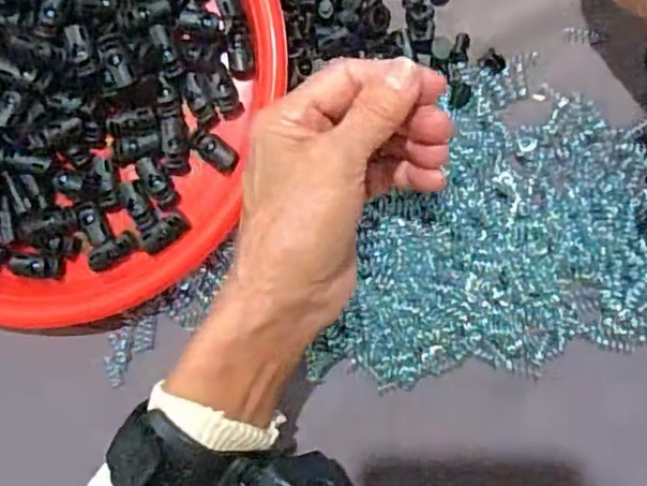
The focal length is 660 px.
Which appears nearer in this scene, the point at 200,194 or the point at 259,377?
the point at 259,377

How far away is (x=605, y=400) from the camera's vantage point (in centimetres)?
34.2

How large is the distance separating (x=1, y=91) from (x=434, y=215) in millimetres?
231

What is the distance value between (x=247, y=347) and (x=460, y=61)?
186 mm

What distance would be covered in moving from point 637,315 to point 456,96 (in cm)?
14.4

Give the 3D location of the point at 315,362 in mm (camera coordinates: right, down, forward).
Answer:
(-4, 61, 348)

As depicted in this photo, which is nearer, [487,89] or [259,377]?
[259,377]

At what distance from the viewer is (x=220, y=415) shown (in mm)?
268

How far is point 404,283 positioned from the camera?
1.104 ft

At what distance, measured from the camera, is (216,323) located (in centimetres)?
26.0

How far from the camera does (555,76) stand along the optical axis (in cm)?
34.3

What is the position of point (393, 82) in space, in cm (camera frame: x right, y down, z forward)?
(2.8, -6.5, 26.6)

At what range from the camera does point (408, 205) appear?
13.53 inches

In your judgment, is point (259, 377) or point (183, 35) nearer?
point (259, 377)

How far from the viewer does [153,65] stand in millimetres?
341

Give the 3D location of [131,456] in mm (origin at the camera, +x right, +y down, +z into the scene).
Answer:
(-76, 84, 267)

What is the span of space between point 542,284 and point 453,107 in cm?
10.0

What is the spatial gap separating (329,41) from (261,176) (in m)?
0.107

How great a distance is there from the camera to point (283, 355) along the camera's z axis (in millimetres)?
273

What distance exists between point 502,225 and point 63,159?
0.233 metres

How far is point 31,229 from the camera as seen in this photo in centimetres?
35.5
